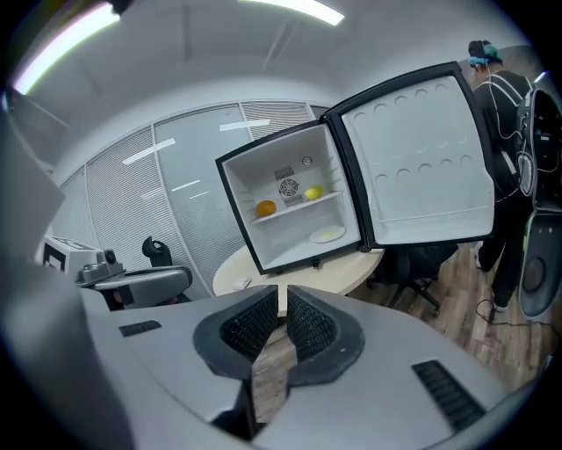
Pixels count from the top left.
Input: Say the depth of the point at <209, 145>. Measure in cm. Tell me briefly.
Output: Roughly 126 centimeters from the viewpoint.
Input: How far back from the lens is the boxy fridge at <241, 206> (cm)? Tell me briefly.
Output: About 46 centimeters.
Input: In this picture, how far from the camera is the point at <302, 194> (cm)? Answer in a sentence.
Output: The camera is 61 centimeters from the point at <302, 194>.
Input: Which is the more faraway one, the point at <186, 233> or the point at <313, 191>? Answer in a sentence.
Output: The more distant is the point at <186, 233>.
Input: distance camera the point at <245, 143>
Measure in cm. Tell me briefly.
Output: Depth: 141 centimeters.
